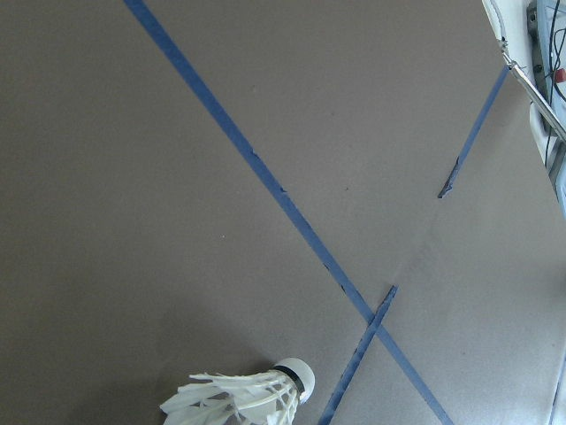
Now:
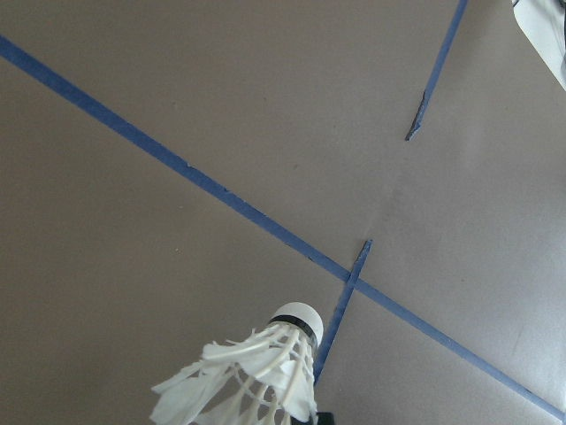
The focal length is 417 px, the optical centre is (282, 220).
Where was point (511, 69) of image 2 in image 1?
[522, 164]
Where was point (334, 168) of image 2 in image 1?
[378, 203]
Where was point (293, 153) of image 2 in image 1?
[346, 174]
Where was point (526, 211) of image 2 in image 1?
[518, 300]
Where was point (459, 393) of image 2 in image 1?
out of view
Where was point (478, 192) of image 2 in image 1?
[485, 269]
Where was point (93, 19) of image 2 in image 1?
out of view
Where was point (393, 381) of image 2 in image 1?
out of view
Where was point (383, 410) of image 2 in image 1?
out of view
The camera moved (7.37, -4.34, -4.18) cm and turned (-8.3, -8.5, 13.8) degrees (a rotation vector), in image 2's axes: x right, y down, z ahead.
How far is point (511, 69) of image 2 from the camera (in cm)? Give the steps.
Same point in image 1: (522, 164)
Lens distortion: small
With the camera's turn undone = (522, 164) rotated by (8.3, 8.5, -13.8) degrees = (593, 19)
Disparity in x = 593 − 511 = 82 px
Pixels from centre = 593 − 282 = 311 px
Depth = (focal length × move right − pixels from centre × move ahead) / disparity = (417 × 7.37 − 311 × (-4.18)) / 82 = (3073.29 − (-1299.98)) / 82 = 4373.27 / 82 = 53.3 cm
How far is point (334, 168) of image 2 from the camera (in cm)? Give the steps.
Same point in image 1: (378, 203)
Lens distortion: small
With the camera's turn undone = (378, 203) rotated by (8.3, 8.5, -13.8) degrees = (433, 108)
Disparity in x = 433 − 334 = 99 px
Pixels from centre = 433 − 282 = 151 px
Depth = (focal length × move right − pixels from centre × move ahead) / disparity = (417 × 7.37 − 151 × (-4.18)) / 99 = (3073.29 − (-631.18)) / 99 = 3704.47 / 99 = 37.4 cm
